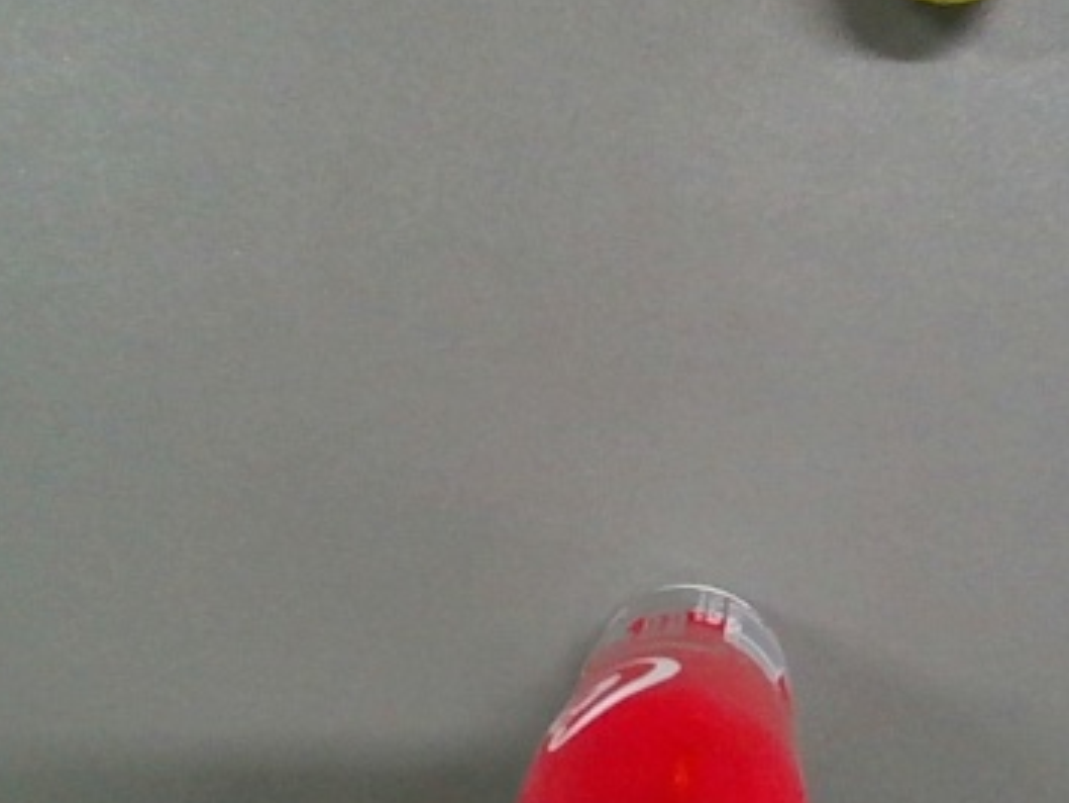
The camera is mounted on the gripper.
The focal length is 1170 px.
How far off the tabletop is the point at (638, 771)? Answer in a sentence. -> Its height is 13.1 cm.
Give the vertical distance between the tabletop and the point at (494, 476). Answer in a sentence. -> It's 0.0 cm up.
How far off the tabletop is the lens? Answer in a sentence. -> It's 31.2 cm up.
